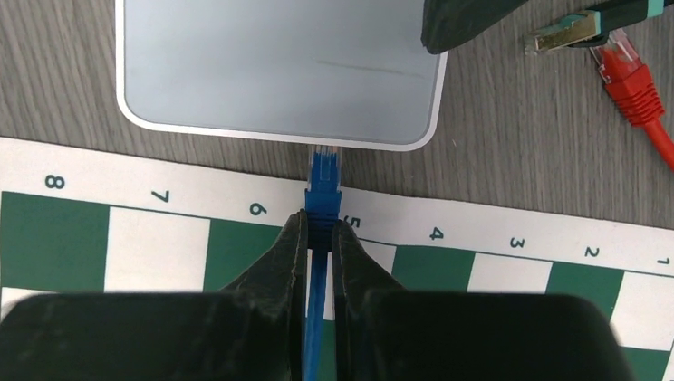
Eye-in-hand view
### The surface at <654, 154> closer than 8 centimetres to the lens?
no

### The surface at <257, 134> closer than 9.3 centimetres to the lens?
no

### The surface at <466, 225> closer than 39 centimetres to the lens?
yes

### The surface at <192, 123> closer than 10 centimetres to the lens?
no

